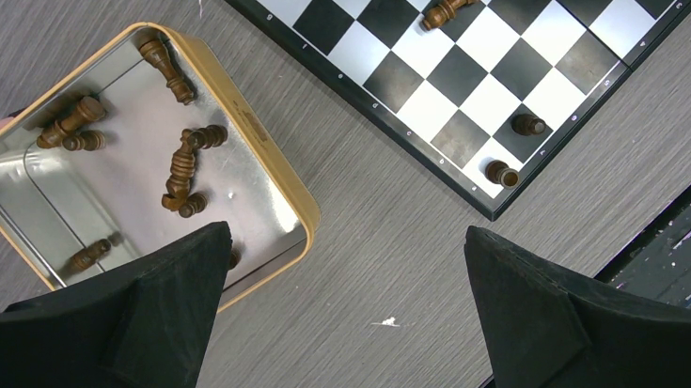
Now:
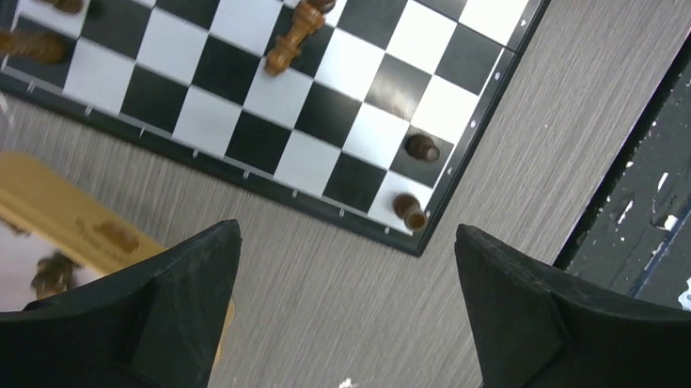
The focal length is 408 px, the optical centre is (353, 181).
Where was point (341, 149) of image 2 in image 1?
[458, 108]
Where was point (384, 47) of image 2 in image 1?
[520, 32]
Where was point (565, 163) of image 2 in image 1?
[640, 180]
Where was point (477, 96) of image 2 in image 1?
[584, 95]
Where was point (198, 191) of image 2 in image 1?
[325, 112]
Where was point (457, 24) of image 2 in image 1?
[586, 30]
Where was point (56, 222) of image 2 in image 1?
[223, 95]
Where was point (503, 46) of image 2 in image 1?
[619, 59]
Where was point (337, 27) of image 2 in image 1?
[487, 6]
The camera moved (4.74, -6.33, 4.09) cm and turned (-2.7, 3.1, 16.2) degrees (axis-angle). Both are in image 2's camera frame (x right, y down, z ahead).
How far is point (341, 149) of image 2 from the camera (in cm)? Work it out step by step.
Match in image 1: (458, 108)
Lens distortion: small
Corrected for the turn = (458, 108) rotated by (2.7, -3.1, -16.2) degrees = (409, 66)
Disparity in y = 66 − 149 = -83 px
Pixels from centre = 66 − 181 = -115 px
Depth = (focal length × move down − pixels from centre × move ahead) ÷ disparity = (408 × (-6.33) − (-115) × 4.09) ÷ (-83) = (-2582.64 − (-470.35)) ÷ (-83) = -2112.29 ÷ (-83) = 25.4 cm
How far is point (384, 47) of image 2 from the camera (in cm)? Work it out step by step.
Match in image 1: (520, 32)
Lens distortion: small
Corrected for the turn = (520, 32) rotated by (2.7, -3.1, -16.2) degrees = (448, -25)
Disparity in y = -25 − 47 = -72 px
Pixels from centre = -25 − 181 = -206 px
Depth = (focal length × move down − pixels from centre × move ahead) ÷ disparity = (408 × (-6.33) − (-206) × 4.09) ÷ (-72) = (-2582.64 − (-842.54)) ÷ (-72) = -1740.1 ÷ (-72) = 24.2 cm
